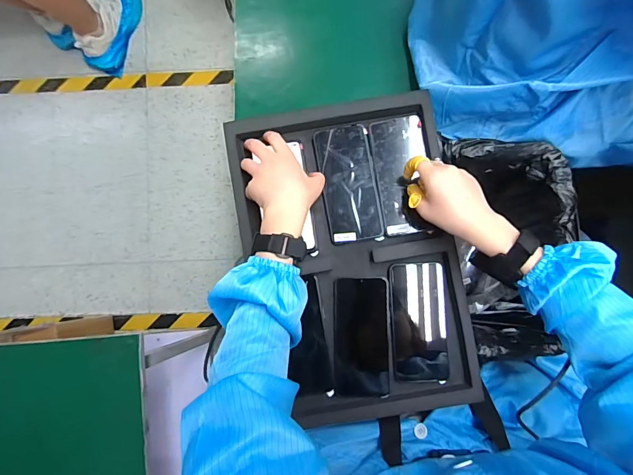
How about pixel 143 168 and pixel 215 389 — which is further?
pixel 143 168

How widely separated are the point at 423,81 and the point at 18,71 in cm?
131.5

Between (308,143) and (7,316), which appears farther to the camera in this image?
(7,316)

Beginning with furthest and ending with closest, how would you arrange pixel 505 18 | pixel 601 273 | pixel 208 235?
pixel 208 235 → pixel 505 18 → pixel 601 273

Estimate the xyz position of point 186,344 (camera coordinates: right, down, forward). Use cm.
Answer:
(-26.6, 22.6, 79.0)

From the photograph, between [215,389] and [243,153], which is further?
[243,153]

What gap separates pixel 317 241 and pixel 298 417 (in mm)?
242

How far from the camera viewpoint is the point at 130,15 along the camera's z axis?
123.0cm

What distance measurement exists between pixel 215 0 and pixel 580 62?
1166mm

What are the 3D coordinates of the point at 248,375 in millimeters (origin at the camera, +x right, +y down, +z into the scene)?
(-63, 132, 351)

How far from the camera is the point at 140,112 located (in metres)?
1.23

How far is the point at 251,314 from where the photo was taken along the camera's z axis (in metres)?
0.38

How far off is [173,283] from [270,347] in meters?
0.84

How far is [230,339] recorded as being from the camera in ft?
1.25

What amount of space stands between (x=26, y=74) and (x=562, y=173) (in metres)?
1.51

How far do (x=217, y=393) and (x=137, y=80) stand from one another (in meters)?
1.19

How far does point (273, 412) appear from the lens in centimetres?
32.2

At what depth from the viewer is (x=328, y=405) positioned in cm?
49.7

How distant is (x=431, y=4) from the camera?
563mm

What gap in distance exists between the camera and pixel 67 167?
3.949 feet

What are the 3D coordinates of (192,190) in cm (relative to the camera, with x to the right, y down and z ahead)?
(-35.9, -13.4, 114.6)

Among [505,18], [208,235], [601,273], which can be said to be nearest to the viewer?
[601,273]

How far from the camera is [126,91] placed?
4.064 feet
